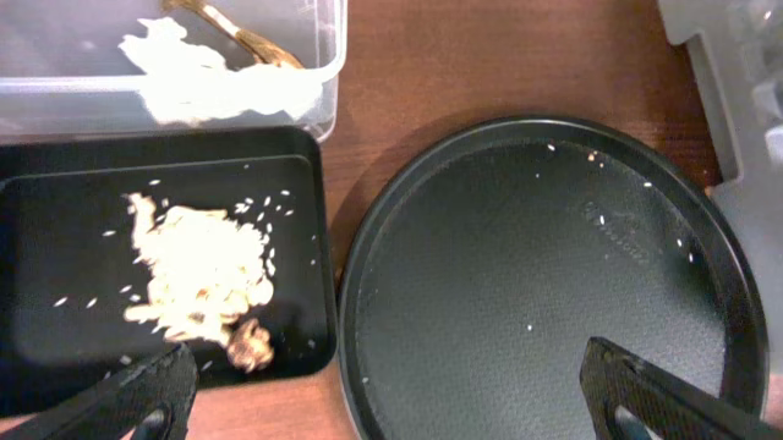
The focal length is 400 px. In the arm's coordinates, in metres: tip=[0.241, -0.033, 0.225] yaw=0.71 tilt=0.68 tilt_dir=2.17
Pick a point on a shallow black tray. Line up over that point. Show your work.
Shallow black tray: at (50, 232)
Where the gripper would land: (363, 325)
Error right in the picture ≈ -0.247 m
Error up in the picture ≈ 0.067 m
Picture right, in the arm's axes = (cos(yaw), sin(yaw)) = (cos(0.71), sin(0.71)) = (0.758, 0.652)
Picture up, in the arm's axes = (-sin(yaw), cos(yaw)) = (-0.652, 0.758)
Move = error right · picture right + error up · picture up = -0.247 · (0.758, 0.652) + 0.067 · (-0.652, 0.758) = (-0.231, -0.110) m
New position = tip + move = (0.241, -0.033) + (-0.231, -0.110) = (0.010, -0.143) m
Length of the move = √((-0.231)² + (-0.110)²) = 0.256 m
Lined up to begin with (within 0.02 m)? 0.256 ≥ 0.02, so no
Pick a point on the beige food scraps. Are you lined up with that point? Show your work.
Beige food scraps: at (196, 269)
Where the gripper would land: (363, 325)
Error right in the picture ≈ -0.130 m
Error up in the picture ≈ 0.041 m
Picture right, in the arm's axes = (cos(yaw), sin(yaw)) = (cos(0.71), sin(0.71)) = (0.758, 0.652)
Picture up, in the arm's axes = (-sin(yaw), cos(yaw)) = (-0.652, 0.758)
Move = error right · picture right + error up · picture up = -0.130 · (0.758, 0.652) + 0.041 · (-0.652, 0.758) = (-0.125, -0.054) m
New position = tip + move = (0.241, -0.033) + (-0.125, -0.054) = (0.116, -0.087) m
Length of the move = √((-0.125)² + (-0.054)²) = 0.136 m
Lined up (within 0.02 m)? 0.136 ≥ 0.02, so no
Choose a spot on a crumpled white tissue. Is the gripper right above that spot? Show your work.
Crumpled white tissue: at (209, 84)
Where the gripper would land: (363, 325)
Error right in the picture ≈ -0.103 m
Error up in the picture ≈ 0.148 m
Picture right, in the arm's axes = (cos(yaw), sin(yaw)) = (cos(0.71), sin(0.71)) = (0.758, 0.652)
Picture up, in the arm's axes = (-sin(yaw), cos(yaw)) = (-0.652, 0.758)
Move = error right · picture right + error up · picture up = -0.103 · (0.758, 0.652) + 0.148 · (-0.652, 0.758) = (-0.175, 0.045) m
New position = tip + move = (0.241, -0.033) + (-0.175, 0.045) = (0.066, 0.012) m
Length of the move = √((-0.175)² + 0.045²) = 0.181 m
Lined up (within 0.02 m)? 0.181 ≥ 0.02, so no
